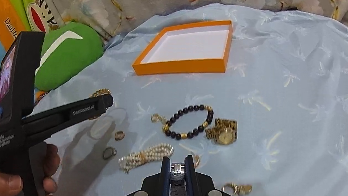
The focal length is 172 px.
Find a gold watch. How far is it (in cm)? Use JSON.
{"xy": [223, 132], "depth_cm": 19.1}
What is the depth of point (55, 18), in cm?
52.8
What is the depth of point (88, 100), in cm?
14.7
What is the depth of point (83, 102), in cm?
14.1
